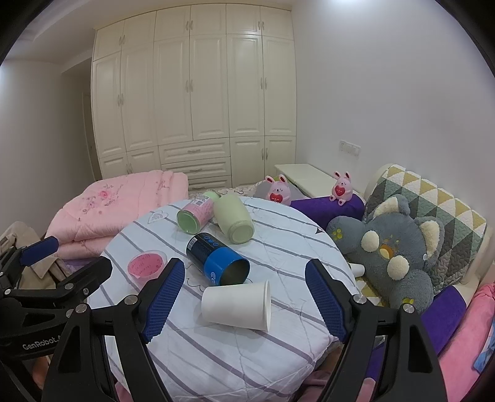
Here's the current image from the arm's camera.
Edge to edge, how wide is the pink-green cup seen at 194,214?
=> 6.3 centimeters
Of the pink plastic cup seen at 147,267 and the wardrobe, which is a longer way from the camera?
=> the wardrobe
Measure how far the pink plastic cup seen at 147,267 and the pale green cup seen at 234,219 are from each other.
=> 19.9 centimeters
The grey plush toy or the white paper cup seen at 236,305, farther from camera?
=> the grey plush toy
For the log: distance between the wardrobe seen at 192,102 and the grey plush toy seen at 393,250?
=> 204.8 centimeters
